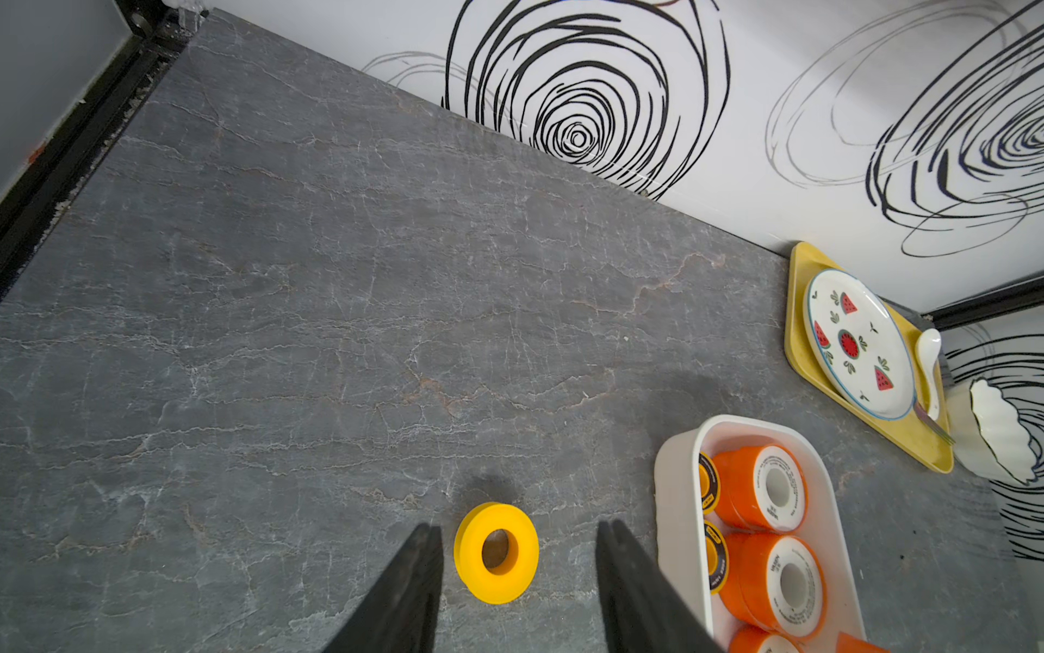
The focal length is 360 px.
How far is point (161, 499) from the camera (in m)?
0.221
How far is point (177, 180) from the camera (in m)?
0.282
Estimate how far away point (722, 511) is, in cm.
34.5
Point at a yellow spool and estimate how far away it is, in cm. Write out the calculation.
Position in the image: (498, 586)
Edge pixels: (453, 553), (538, 553)
Size in the image = 538 - 453 = 85 px
True size ≈ 6.1 cm
Depth = focal length · true size / size in the image = 360 · 6.1 / 85 = 25.8 cm
